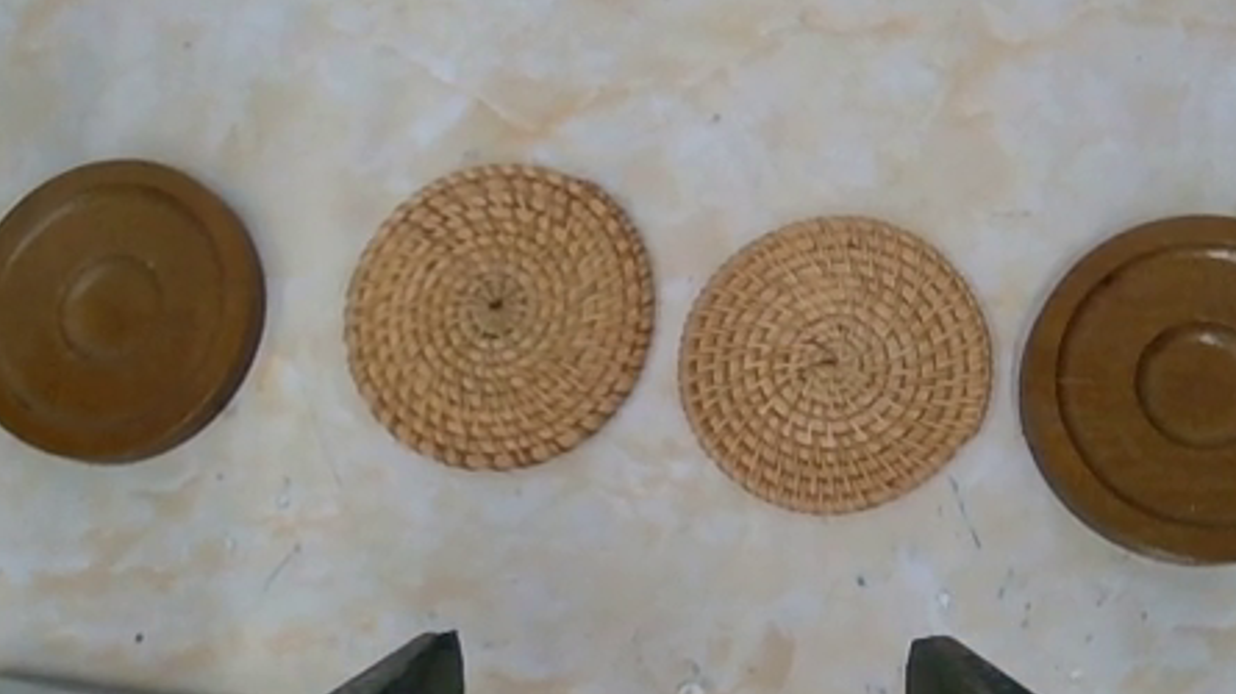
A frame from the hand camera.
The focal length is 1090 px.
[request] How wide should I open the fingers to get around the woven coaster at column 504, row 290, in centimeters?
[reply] Close to 10.6 centimeters.
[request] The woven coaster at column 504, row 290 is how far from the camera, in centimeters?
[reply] The woven coaster at column 504, row 290 sits about 36.7 centimeters away.
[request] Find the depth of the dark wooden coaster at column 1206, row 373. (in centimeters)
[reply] Close to 33.4 centimeters.
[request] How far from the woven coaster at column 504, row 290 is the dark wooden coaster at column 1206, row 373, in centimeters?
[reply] The distance is about 22.7 centimeters.
